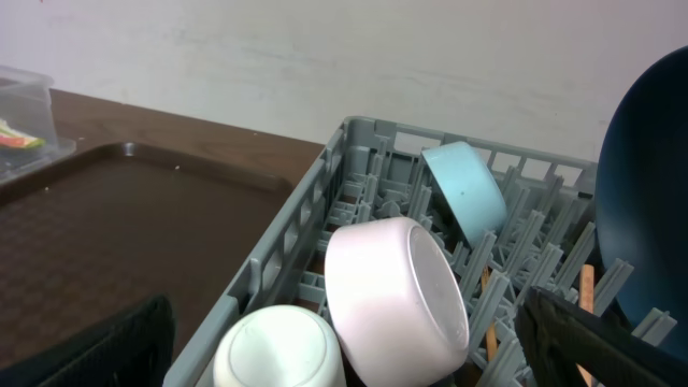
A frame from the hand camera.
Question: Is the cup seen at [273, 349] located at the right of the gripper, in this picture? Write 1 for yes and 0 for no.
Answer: 0

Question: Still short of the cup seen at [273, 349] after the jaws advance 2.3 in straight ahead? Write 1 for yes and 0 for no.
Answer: 0

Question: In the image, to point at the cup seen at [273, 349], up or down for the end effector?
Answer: down

